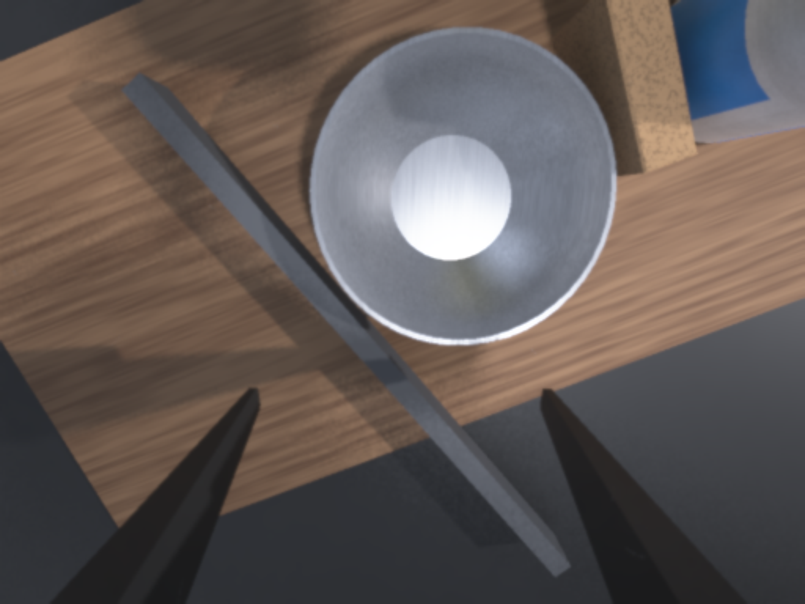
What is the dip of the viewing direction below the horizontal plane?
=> approx. 77 deg
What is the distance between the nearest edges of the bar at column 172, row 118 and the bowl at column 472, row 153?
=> approx. 1.2 centimetres
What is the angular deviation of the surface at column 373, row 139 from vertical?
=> approx. 45 deg
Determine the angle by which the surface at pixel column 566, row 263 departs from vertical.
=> approx. 32 deg
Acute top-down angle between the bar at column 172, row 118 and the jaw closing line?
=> approx. 51 deg
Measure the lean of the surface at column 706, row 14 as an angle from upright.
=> approx. 0 deg
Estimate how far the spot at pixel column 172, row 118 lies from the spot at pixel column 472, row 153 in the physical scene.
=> approx. 10.9 centimetres
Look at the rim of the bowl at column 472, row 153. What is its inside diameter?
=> approx. 10.0 centimetres
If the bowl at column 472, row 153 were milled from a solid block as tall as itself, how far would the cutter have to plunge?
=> approx. 3.0 centimetres
